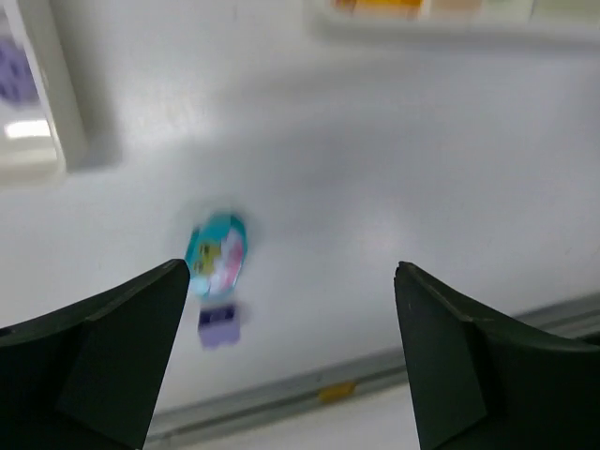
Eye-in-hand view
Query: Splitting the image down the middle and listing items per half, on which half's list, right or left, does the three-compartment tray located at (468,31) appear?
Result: Right.
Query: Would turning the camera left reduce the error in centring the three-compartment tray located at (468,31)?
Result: No.
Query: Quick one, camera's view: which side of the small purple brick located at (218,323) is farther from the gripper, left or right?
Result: Left.
